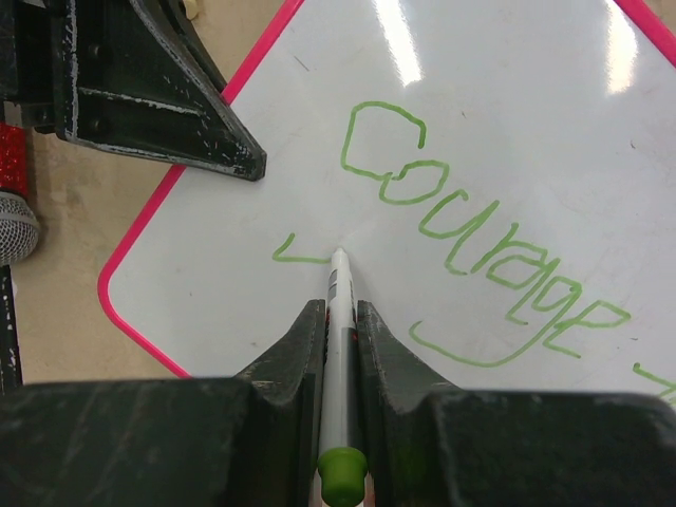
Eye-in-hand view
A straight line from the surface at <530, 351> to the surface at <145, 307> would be 21 centimeters long.
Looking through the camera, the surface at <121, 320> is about 24 centimeters away.
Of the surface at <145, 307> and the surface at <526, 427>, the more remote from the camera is the surface at <145, 307>.
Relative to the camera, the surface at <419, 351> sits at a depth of 22 centimeters.
